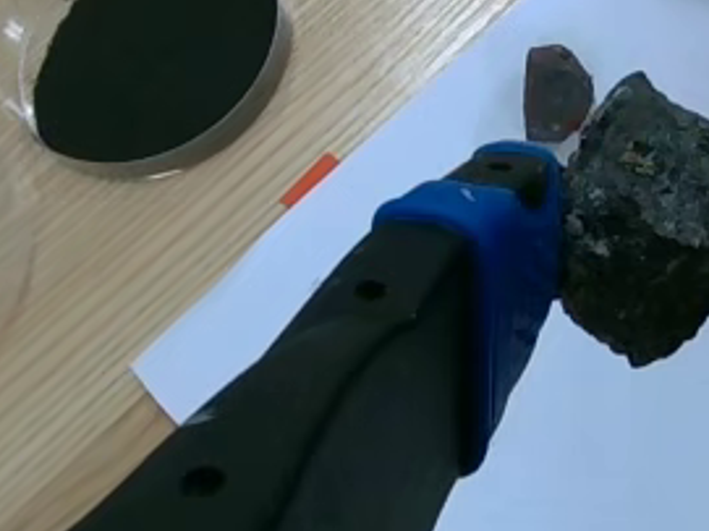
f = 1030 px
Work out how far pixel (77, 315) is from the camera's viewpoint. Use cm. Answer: Close to 30.8 centimetres.
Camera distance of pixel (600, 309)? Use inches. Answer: It's roughly 5.5 inches from the lens.
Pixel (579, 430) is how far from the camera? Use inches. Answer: Looks like 10.4 inches.
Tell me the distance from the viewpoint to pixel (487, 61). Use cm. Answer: Around 30.1 centimetres.
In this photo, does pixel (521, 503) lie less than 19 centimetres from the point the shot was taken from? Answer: No.
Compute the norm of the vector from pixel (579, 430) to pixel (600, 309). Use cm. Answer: It comes to 13.2 centimetres.
